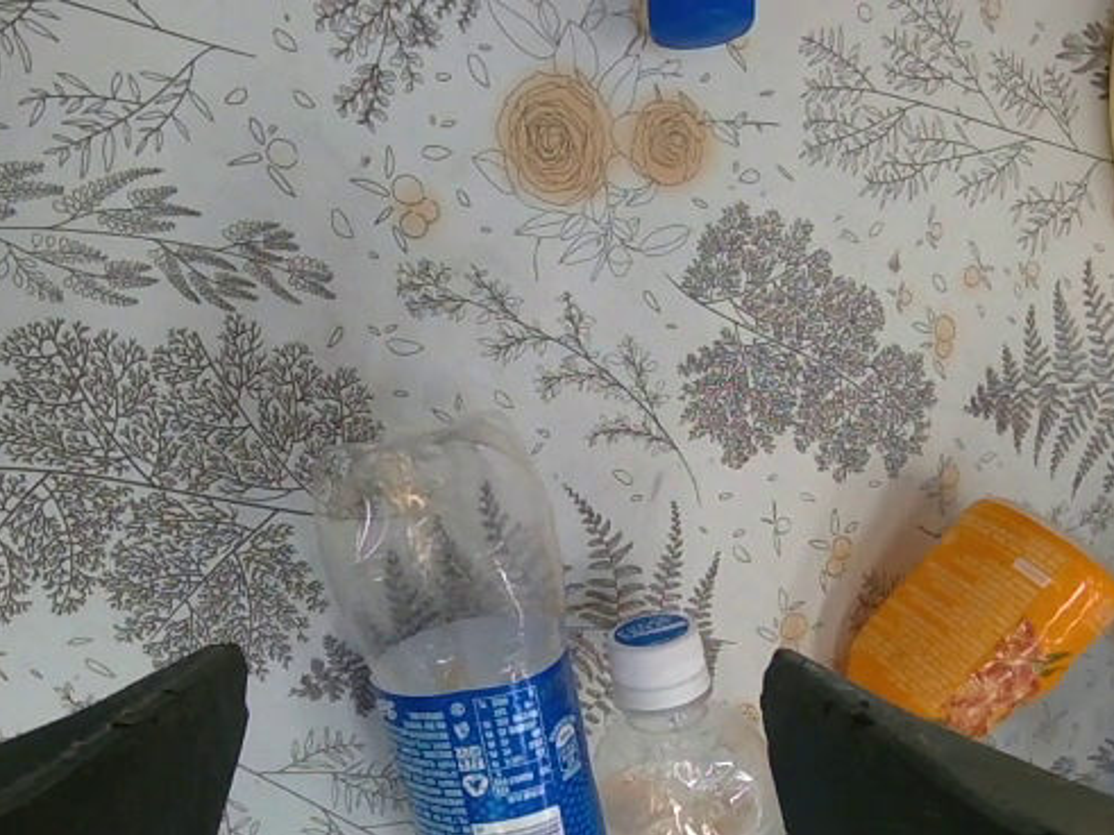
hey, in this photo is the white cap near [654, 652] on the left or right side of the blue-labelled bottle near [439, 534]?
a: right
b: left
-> a
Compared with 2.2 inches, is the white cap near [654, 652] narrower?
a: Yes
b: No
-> a
